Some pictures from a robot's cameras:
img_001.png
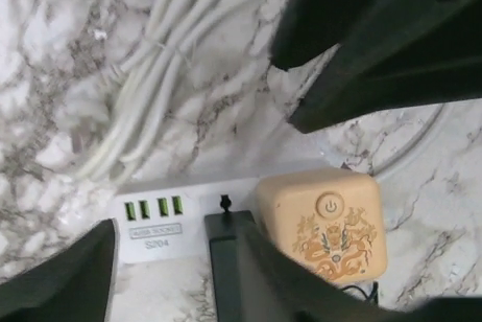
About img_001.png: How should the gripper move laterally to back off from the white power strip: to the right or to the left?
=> right
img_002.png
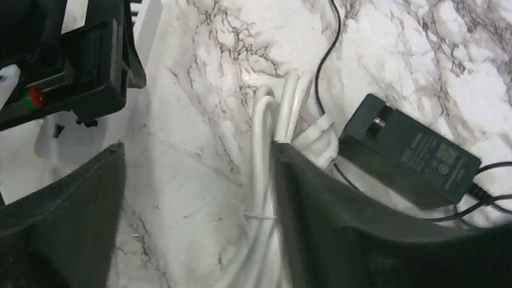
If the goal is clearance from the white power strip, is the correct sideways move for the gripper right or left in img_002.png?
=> right
